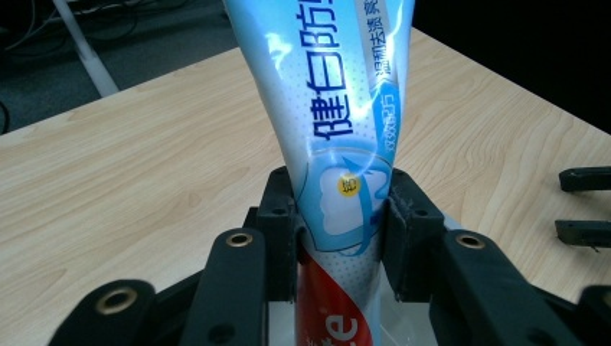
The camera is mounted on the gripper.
Question: I want the one farther from the camera, the spot at (90, 20) or the spot at (33, 319).
Answer: The farther one is the spot at (90, 20).

Question: How far would I have to move to get from the spot at (107, 271) to the spot at (232, 46) in a straight line?
Answer: About 1466 mm, straight-line.

Question: Which one's further back, the spot at (179, 30) or the spot at (513, 192)?
Answer: That's the spot at (179, 30).

Question: which one is more distant the spot at (232, 46) or the spot at (15, 258)
Answer: The spot at (232, 46) is more distant.

Question: the depth at the spot at (107, 271)?
Answer: Maybe 234 mm.

